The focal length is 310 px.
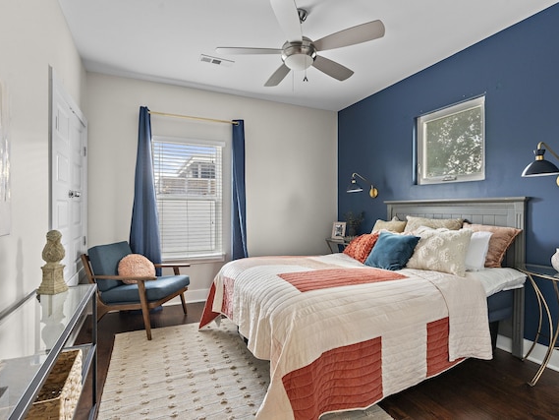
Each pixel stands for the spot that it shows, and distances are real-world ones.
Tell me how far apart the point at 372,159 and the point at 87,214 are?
12.1ft

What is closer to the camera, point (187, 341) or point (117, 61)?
point (187, 341)

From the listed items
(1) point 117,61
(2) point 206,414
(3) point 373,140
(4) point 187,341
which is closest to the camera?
(2) point 206,414

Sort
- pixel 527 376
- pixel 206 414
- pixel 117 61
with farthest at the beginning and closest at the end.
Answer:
1. pixel 117 61
2. pixel 527 376
3. pixel 206 414

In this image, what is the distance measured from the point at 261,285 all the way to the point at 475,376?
171 cm

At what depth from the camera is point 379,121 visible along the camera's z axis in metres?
4.23

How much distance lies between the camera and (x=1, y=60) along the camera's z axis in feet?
4.70

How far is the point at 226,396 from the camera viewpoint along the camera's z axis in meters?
1.99

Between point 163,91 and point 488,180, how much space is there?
3.79 m

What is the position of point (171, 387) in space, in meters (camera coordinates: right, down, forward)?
(-0.73, 1.20, 2.10)

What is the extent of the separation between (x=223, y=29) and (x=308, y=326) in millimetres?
2586

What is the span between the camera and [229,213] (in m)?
4.35

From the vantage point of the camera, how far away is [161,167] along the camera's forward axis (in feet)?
13.1

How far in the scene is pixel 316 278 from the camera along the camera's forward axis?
222cm

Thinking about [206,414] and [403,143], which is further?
[403,143]

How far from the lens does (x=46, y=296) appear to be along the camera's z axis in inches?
67.5

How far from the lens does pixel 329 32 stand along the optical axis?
2.84m

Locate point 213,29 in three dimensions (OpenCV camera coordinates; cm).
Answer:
(-59, -162, 278)

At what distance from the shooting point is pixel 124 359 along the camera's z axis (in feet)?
8.17

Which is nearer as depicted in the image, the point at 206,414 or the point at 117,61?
the point at 206,414

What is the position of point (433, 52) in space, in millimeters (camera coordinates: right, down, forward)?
(1578, -1611, 3196)

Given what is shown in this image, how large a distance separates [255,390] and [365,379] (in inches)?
29.7

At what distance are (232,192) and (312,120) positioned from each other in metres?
1.79
